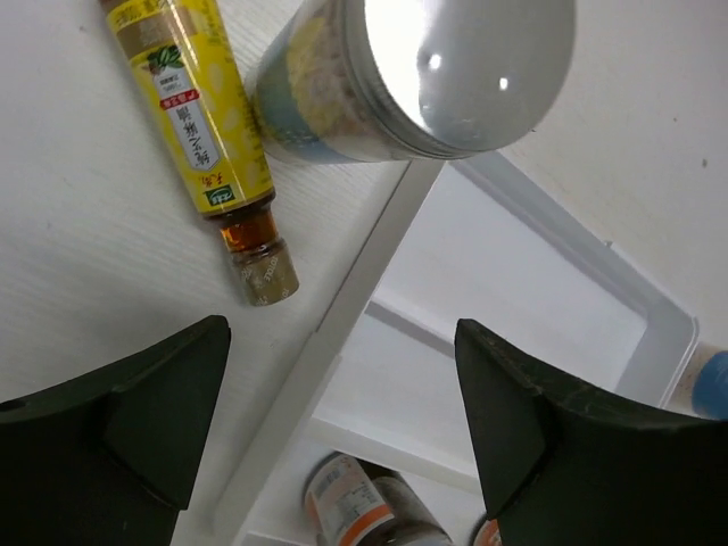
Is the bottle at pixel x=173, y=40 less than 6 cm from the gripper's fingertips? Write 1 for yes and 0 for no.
0

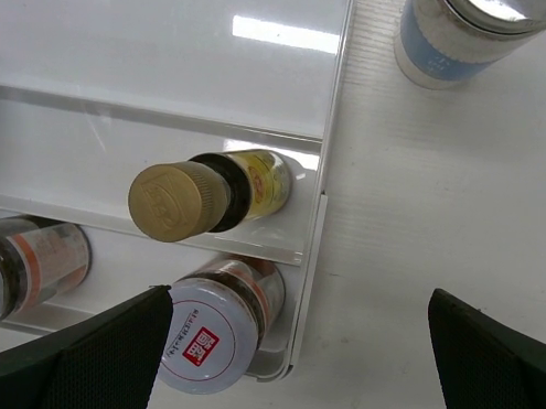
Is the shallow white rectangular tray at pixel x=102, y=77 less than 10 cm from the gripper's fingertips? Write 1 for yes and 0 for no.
0

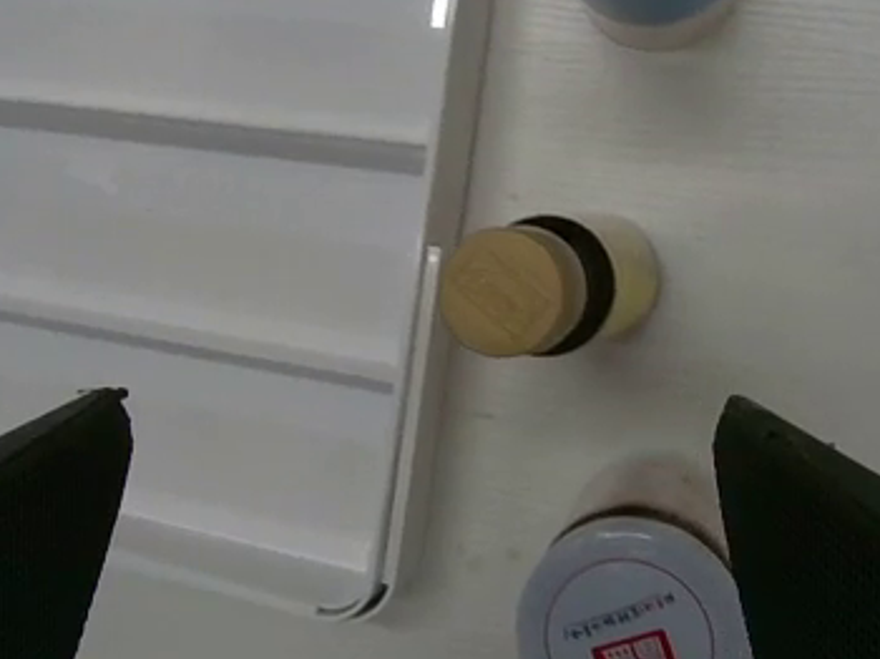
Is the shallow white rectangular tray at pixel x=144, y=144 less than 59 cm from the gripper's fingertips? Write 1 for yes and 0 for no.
1

